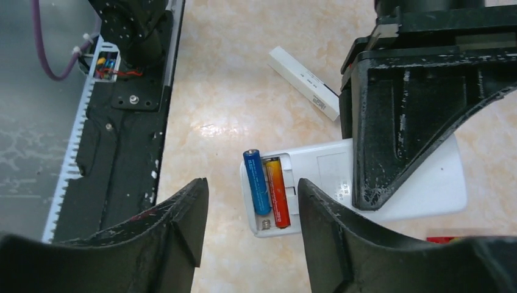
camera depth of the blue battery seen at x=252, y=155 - 6 inches
